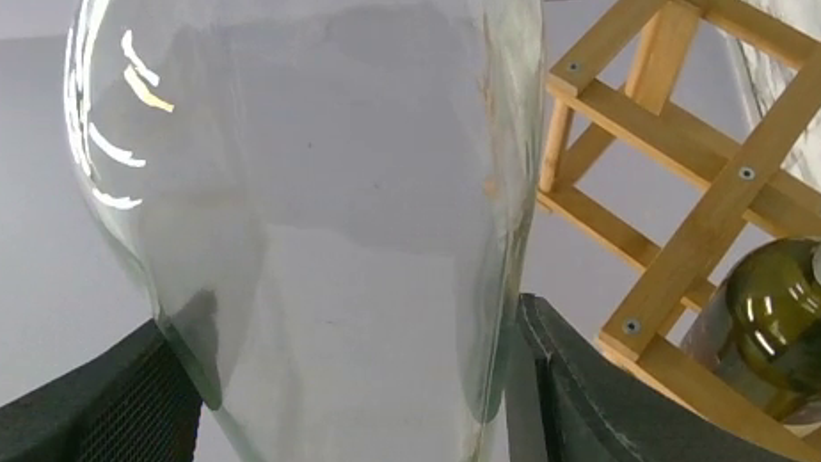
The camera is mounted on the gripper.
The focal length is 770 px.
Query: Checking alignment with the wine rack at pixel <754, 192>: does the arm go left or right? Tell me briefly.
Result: Right, I think.
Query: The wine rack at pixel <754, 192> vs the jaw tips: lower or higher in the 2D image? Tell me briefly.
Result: The wine rack at pixel <754, 192> is higher in the 2D image.
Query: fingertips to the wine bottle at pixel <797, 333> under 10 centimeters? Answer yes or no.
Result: no
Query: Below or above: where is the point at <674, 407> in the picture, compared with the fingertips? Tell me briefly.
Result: In the picture, the point at <674, 407> is below the fingertips.
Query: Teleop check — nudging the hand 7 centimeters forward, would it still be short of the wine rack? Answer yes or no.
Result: yes
